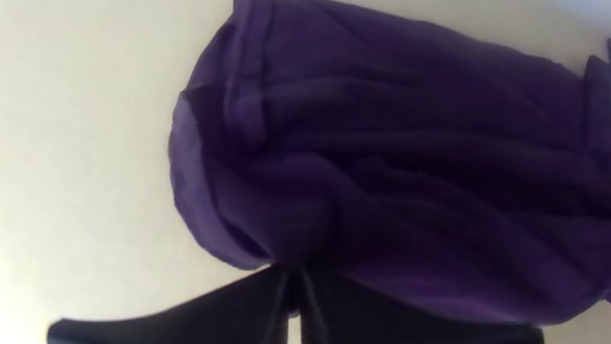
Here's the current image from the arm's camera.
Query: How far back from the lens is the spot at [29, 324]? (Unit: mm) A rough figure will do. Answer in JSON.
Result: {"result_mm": 146}
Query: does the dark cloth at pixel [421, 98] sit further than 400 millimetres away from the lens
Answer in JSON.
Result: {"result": false}
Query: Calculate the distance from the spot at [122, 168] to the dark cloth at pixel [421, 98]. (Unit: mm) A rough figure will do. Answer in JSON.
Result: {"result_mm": 210}
